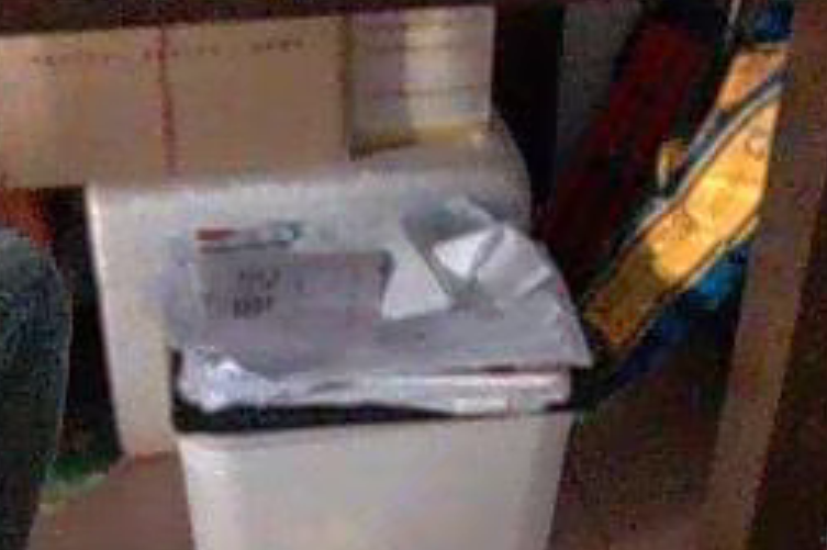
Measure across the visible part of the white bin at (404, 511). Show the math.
Physical size ~ 27.2 cm
Opposite edges: (193, 523), (555, 504)
Size in pixels = sqrt((555 - 193)**2 + (523 - 504)**2) = 362 px
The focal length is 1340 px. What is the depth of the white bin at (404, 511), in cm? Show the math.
Distance = focal length * physical size / size in pixels = 1340 * 27.2 / 362 = 100.7 cm
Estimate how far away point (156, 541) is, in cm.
109.8
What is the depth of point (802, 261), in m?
0.717
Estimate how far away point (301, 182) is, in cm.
106.5
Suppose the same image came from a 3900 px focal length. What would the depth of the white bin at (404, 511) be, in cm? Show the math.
Distance = focal length * physical size / size in pixels = 3900 * 27.2 / 362 = 293.0 cm
